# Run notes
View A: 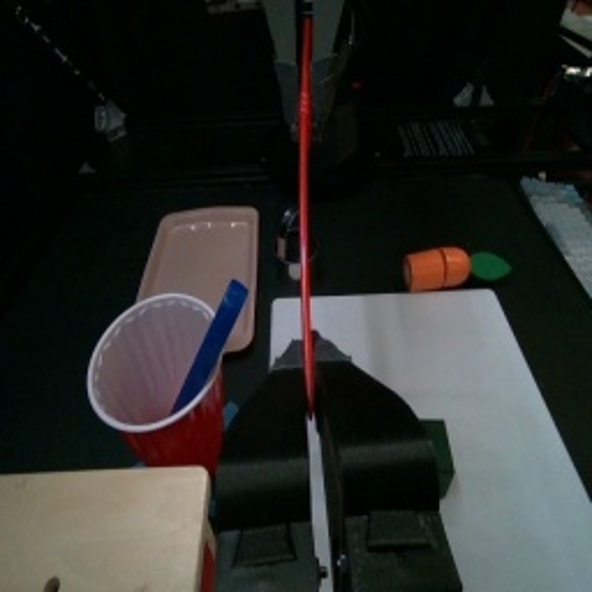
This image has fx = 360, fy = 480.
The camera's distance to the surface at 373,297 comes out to 397 mm.
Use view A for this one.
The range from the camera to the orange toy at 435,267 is 387 mm.
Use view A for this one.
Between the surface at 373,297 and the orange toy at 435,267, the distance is 71 mm.
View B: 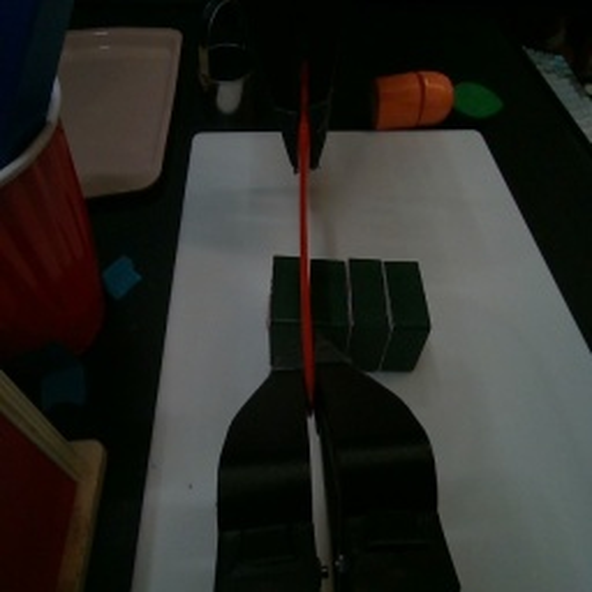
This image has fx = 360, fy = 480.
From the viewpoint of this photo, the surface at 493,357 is 189 mm away.
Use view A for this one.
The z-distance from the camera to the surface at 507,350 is 346 mm.
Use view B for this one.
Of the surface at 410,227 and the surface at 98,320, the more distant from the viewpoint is the surface at 410,227.
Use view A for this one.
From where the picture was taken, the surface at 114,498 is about 157 mm away.
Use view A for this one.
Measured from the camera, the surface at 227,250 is 454 mm away.
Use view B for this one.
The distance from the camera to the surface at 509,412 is 173 mm.
